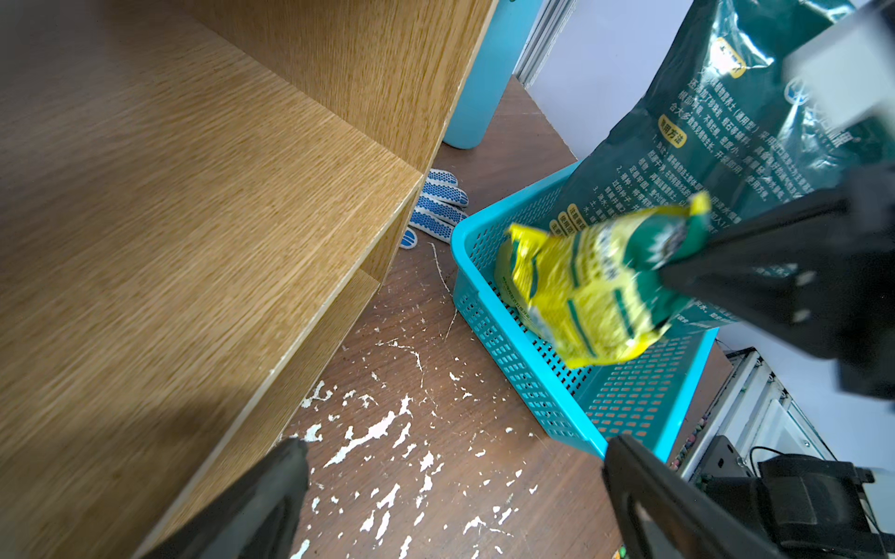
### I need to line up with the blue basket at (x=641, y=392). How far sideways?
8.2 inches to the right.

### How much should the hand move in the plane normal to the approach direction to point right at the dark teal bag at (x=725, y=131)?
7.8 inches to the right / 2.9 inches up.

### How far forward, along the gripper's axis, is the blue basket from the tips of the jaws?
7.4 inches.

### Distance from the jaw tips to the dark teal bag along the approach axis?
7.2 inches.

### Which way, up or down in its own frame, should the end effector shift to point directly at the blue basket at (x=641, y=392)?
Down.

